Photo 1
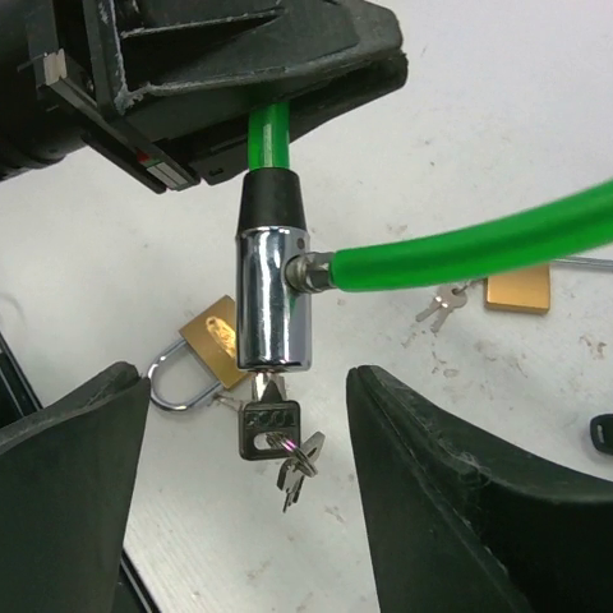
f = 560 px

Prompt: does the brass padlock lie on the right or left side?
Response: left

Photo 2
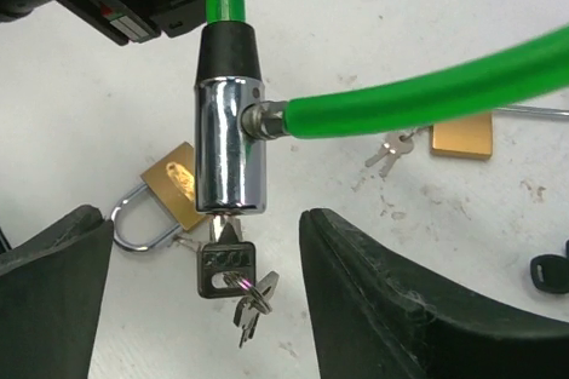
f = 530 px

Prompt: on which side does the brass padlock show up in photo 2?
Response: left

